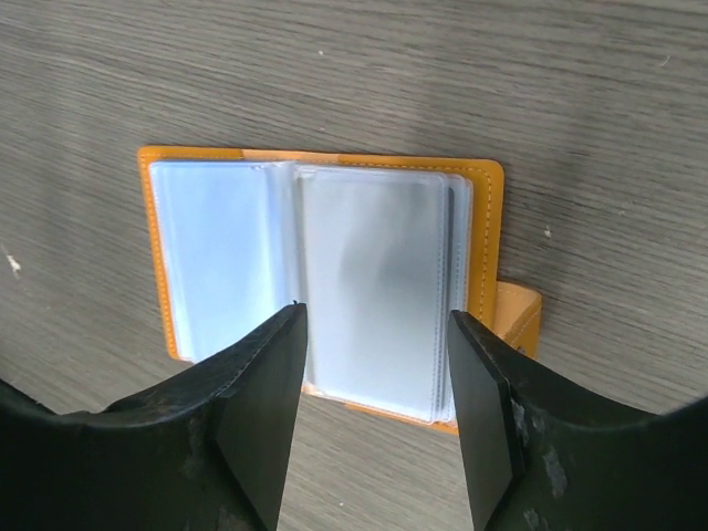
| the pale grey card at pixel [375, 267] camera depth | 6.9 inches |
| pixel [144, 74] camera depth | 8.2 inches |
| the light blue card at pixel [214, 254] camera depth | 8.2 inches |
